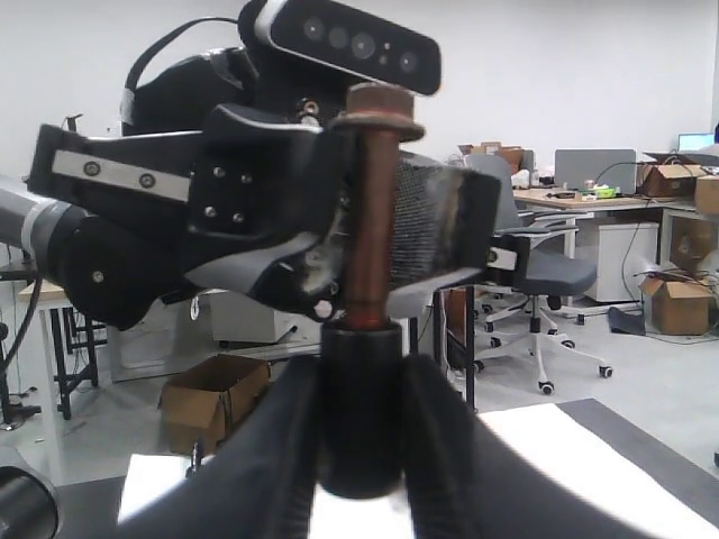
Question: Can you tell how far the point at [497, 304] is from the camera in metres?
Answer: ~3.47 metres

Question: How do the sleeve at [360, 414] and the point at [90, 119] compare, which is closer to the camera?
Answer: The sleeve at [360, 414]

Question: How far off is the sleeve at [360, 414] from the point at [635, 207] in metres?
Answer: ~3.65 metres

Question: Can you tell how far the point at [656, 210] is from the camera in metres?
Answer: ~3.46 metres

Question: Give the 3D distance separating the point at [497, 304] and the point at [675, 334]. (in metres)
Answer: ~0.97 metres

